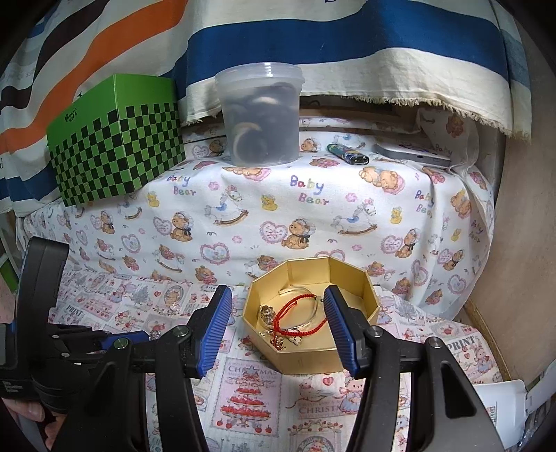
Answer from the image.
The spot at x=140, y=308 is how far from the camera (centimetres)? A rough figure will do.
The spot at x=140, y=308 sits about 22 cm away.
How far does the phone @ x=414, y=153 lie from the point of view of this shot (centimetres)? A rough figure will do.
It's 20 cm away.
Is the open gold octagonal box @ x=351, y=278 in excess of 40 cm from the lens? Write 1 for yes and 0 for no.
0
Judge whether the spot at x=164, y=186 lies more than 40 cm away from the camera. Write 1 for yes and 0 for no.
0
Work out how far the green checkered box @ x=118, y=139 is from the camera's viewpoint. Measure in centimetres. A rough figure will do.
Its depth is about 15 cm.
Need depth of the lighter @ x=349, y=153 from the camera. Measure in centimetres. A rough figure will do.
Estimated at 20 cm.
